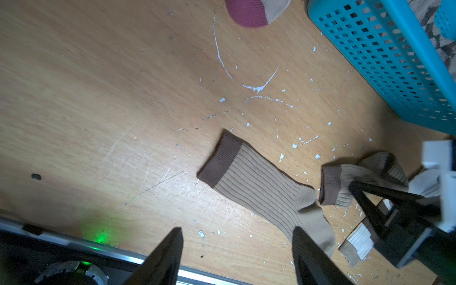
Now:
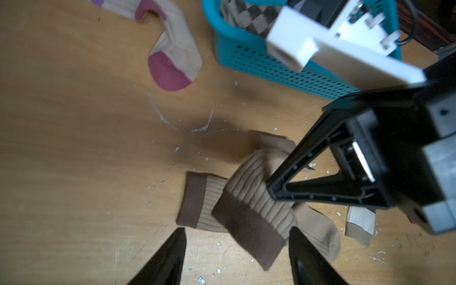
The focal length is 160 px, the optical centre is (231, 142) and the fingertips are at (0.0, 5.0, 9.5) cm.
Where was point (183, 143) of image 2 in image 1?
[230, 96]
